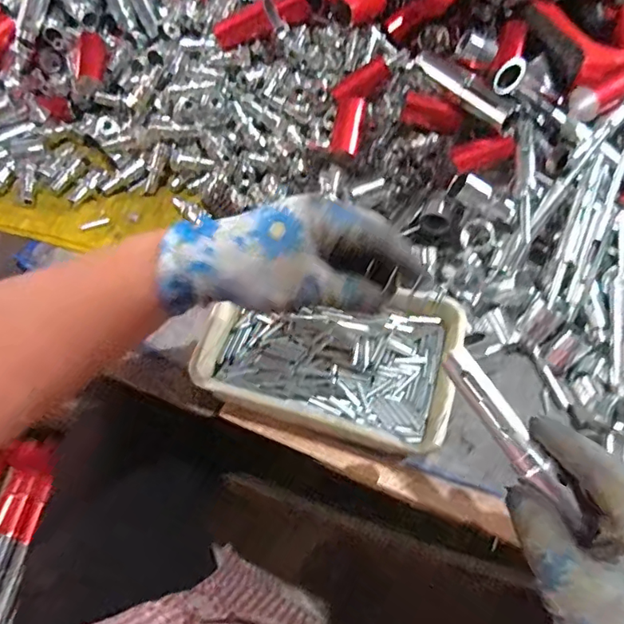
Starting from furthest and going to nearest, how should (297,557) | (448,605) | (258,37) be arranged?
(297,557), (448,605), (258,37)

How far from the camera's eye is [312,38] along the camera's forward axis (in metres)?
0.561

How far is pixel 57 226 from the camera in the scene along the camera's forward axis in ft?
1.749

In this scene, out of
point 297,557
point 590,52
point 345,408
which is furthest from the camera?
point 297,557

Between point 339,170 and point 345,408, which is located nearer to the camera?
point 345,408

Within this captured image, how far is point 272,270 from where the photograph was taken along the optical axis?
0.294 m

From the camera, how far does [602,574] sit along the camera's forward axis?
239 mm

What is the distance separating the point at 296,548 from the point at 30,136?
0.791 meters

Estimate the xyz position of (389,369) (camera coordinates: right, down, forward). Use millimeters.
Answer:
(66, 50, 445)

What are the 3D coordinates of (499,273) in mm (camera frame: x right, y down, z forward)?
(168, -35, 467)

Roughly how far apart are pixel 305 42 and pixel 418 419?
40.8 centimetres

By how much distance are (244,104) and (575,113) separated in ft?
1.030

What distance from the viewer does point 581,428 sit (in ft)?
1.380

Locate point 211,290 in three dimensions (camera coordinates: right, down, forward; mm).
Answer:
(-59, -13, 303)

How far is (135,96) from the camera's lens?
55.0 cm

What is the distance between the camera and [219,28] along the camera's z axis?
1.766ft

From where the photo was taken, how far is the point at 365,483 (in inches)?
16.19

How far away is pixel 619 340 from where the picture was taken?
1.385 feet

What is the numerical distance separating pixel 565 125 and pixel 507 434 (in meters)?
0.327

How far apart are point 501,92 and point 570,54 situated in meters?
0.083

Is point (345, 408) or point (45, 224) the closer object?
point (345, 408)

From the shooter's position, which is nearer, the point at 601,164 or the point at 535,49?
the point at 601,164

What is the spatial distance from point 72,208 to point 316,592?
0.715m
